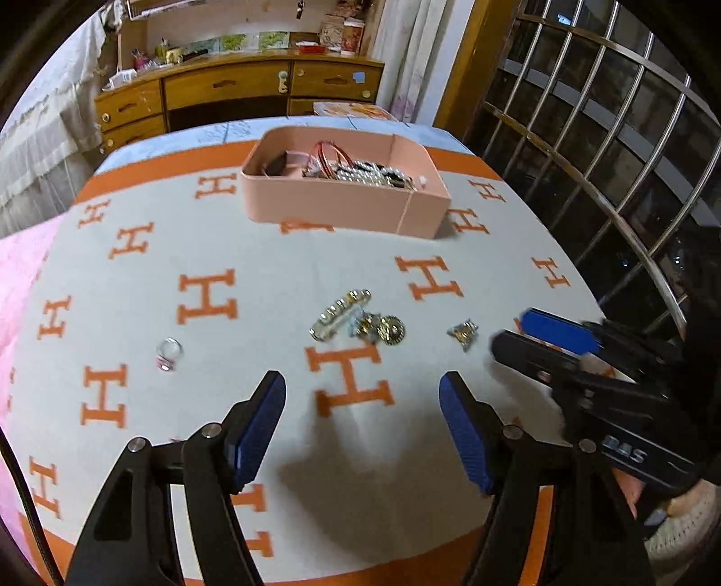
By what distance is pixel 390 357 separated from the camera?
177 mm

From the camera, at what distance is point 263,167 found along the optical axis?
23.7cm

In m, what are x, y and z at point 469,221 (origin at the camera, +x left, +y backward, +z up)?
(-0.124, -0.283, 0.095)

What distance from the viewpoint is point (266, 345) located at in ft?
0.55

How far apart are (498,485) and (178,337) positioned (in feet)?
0.62

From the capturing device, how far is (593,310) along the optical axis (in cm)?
24.9

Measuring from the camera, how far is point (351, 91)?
0.83 metres

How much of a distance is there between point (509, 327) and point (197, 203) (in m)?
0.31

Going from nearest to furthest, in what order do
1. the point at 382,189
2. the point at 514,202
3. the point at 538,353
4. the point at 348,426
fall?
the point at 538,353 → the point at 348,426 → the point at 382,189 → the point at 514,202

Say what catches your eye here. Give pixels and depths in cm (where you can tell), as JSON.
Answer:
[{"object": "pink box", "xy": [343, 208], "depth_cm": 22.0}, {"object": "round gold brooch", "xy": [390, 330], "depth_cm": 18.6}, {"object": "small flower earring", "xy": [464, 334], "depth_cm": 19.5}, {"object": "metal window grille", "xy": [609, 149]}, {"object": "blanket", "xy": [216, 253], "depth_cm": 20.0}, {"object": "clear ring", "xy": [169, 354]}]

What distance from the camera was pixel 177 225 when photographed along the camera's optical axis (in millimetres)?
211

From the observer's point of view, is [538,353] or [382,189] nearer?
[538,353]

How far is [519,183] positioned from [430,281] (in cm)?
67.0

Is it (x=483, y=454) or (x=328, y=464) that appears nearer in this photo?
(x=483, y=454)

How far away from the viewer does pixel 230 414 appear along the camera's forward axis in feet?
0.27

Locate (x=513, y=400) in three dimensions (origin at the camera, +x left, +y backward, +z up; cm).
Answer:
(-11.3, -17.2, -6.9)

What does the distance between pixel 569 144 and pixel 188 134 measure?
81.2 centimetres

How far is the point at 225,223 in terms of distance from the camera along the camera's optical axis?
0.720ft
